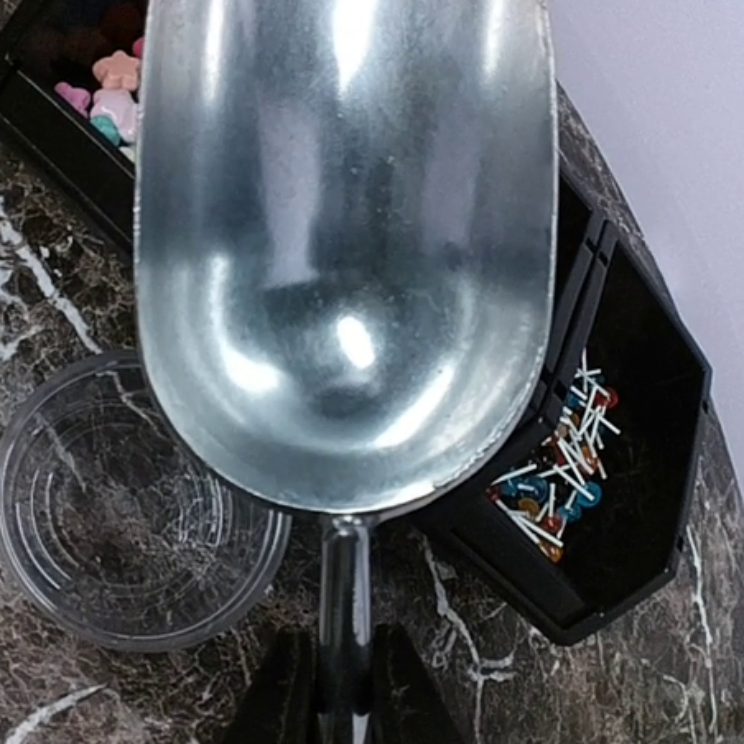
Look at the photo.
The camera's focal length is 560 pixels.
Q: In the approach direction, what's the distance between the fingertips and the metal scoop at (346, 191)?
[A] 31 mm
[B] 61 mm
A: A
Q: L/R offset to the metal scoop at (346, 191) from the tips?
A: 1 mm to the right.
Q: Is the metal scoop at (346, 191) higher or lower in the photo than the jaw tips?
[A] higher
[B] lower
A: A
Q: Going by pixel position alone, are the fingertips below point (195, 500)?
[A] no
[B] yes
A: B
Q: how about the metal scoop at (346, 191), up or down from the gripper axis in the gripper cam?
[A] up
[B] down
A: A
